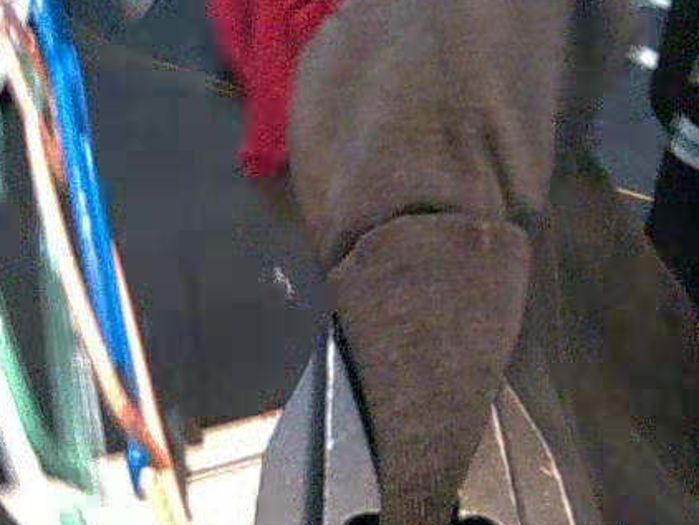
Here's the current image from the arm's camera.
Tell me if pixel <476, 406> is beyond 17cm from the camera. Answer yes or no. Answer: No
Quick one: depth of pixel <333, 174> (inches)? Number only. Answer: 4.1
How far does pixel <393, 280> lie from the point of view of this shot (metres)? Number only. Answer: 0.080
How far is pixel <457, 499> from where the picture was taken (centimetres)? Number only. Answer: 6.9
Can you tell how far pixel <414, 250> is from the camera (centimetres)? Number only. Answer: 8.2
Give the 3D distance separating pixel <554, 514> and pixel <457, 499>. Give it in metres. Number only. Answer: 0.009
